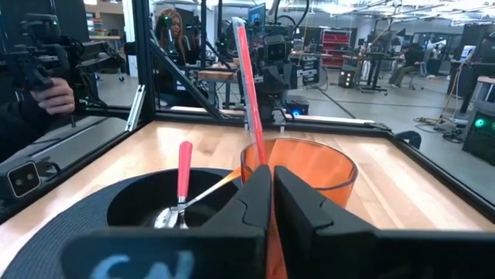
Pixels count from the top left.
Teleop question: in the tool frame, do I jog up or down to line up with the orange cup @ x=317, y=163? It's down in the gripper's frame.
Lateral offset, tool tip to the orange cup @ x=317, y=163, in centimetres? Maybe 5.4 centimetres right.
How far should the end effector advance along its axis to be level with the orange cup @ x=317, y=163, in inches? The orange cup @ x=317, y=163 is 4.4 inches ahead.
